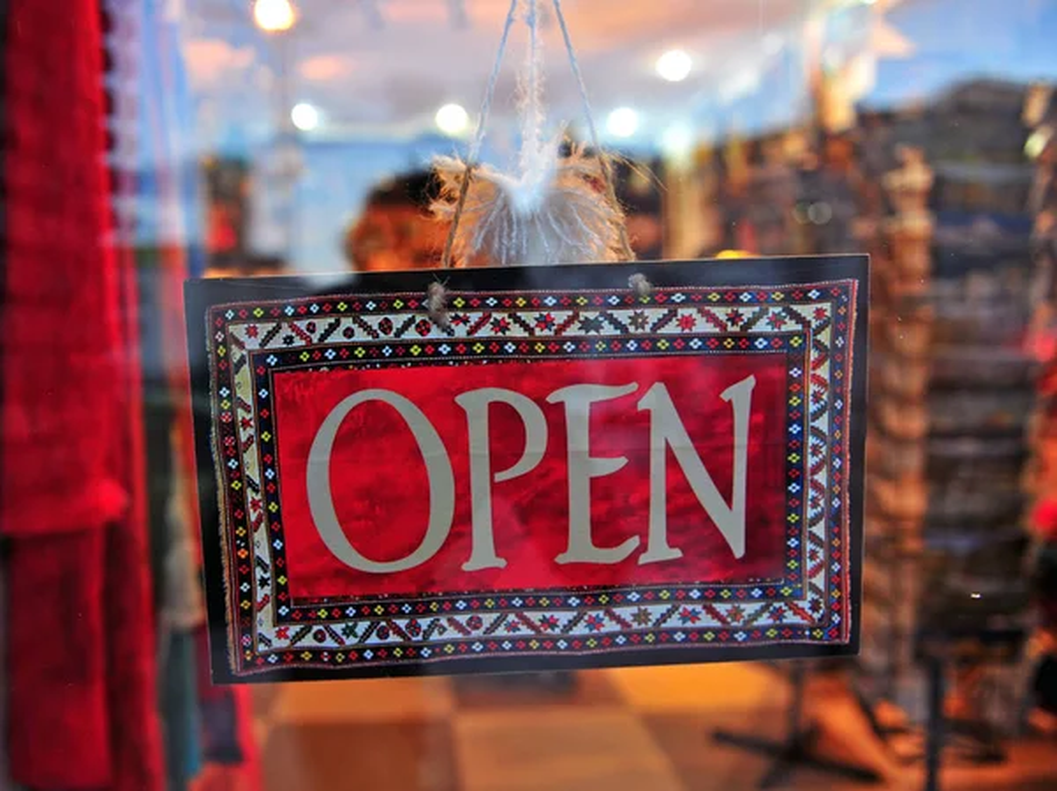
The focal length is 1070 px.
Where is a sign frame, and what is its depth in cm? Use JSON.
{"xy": [529, 282], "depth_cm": 47.2}
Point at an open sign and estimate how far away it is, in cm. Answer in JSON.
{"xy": [532, 471], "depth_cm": 48.3}
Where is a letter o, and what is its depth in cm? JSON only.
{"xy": [432, 467], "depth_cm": 48.2}
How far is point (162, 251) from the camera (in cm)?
58.1
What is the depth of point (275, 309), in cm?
47.0
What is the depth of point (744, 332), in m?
0.475
